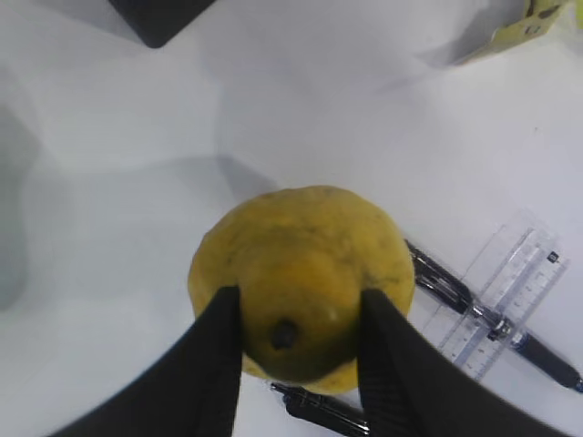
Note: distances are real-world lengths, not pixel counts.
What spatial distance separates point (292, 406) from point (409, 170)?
0.131 meters

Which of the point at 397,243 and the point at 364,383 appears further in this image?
the point at 397,243

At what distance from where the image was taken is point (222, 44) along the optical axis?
21.1cm

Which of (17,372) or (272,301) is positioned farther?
(17,372)

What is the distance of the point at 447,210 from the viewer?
0.230 metres

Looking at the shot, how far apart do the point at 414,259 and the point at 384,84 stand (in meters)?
0.087

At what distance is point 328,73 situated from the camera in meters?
0.217

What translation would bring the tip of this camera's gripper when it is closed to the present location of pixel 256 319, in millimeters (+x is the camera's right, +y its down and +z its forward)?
(-10, -5, -17)

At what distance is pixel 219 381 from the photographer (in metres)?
0.088

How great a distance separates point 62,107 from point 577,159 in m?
0.255

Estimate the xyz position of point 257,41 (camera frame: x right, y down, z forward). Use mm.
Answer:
(-16, -77, 213)

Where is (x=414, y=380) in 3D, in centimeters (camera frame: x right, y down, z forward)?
(2.1, 3.0, 7.8)

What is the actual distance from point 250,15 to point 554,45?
0.152 metres

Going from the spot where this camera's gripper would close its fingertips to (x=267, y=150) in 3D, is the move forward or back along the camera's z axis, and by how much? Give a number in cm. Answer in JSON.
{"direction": "forward", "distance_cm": 9.8}

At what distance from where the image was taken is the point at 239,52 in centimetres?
21.3

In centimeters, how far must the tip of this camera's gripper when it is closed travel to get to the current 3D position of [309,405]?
12.4

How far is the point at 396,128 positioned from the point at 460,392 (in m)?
0.167

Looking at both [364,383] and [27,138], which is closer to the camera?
[364,383]

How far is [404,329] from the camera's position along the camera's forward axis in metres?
0.095

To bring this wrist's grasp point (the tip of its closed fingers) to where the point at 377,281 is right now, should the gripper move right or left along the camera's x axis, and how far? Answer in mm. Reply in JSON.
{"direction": "right", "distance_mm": 21}

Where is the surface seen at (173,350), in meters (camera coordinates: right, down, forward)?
(-0.023, 0.028, 0.088)

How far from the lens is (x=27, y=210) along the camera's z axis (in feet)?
0.690

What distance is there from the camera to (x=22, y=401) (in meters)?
0.218

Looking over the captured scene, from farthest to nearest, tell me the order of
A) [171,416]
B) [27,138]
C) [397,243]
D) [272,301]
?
[27,138] → [397,243] → [272,301] → [171,416]

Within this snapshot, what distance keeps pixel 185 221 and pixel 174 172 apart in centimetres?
2.4

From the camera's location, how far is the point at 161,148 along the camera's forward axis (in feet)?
0.700

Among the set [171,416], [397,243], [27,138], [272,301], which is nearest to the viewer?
[171,416]
